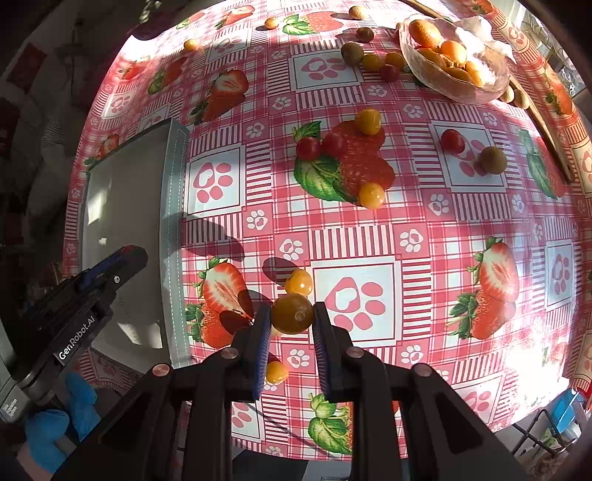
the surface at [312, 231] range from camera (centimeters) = 18.7
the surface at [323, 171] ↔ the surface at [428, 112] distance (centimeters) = 12.7
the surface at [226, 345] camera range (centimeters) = 20.5
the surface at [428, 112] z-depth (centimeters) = 16.0
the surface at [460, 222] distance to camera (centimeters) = 15.3
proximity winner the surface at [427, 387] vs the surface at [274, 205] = surface at [427, 387]
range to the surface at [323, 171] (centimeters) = 18.7
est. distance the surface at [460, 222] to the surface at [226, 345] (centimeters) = 24.3
